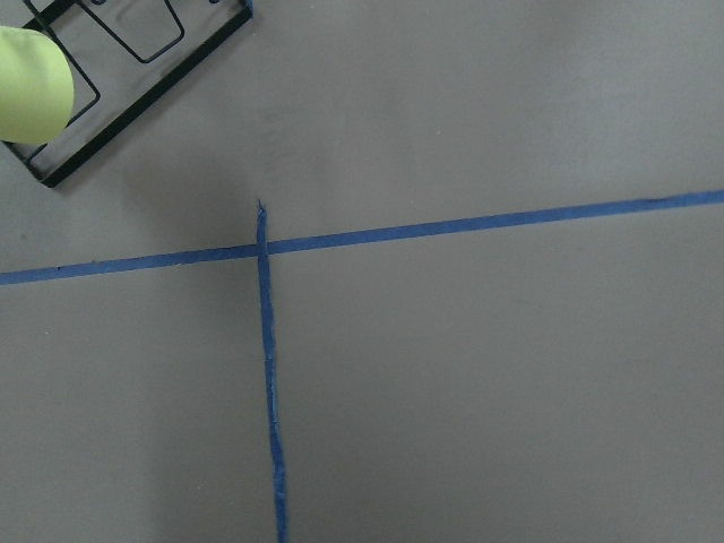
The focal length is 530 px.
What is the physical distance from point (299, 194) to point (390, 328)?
0.13m

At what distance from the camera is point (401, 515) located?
36.6 centimetres

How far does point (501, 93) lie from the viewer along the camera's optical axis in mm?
421

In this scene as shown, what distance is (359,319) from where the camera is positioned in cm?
39.5

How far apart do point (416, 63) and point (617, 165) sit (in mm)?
177

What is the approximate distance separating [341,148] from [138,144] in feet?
0.56

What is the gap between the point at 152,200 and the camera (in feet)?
1.40

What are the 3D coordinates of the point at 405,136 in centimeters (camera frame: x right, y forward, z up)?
(3.4, 42.0, 11.0)

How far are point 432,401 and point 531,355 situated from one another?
0.256ft

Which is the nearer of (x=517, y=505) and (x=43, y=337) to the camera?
(x=517, y=505)

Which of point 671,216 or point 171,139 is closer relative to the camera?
point 671,216

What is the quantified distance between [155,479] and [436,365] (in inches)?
8.71

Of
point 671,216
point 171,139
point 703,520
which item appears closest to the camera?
point 703,520

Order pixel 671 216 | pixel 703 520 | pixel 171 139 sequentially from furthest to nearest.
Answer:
pixel 171 139
pixel 671 216
pixel 703 520

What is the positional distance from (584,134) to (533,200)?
0.07 metres

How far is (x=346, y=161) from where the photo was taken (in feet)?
1.38

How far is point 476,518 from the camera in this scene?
0.36m

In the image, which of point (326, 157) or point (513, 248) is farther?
point (326, 157)

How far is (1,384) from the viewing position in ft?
1.34

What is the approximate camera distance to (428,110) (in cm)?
42.3

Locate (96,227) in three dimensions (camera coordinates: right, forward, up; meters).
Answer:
(-0.216, 0.427, 0.038)

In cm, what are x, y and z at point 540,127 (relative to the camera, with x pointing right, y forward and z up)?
(13.9, 41.3, 11.6)

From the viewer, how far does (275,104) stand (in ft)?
1.43
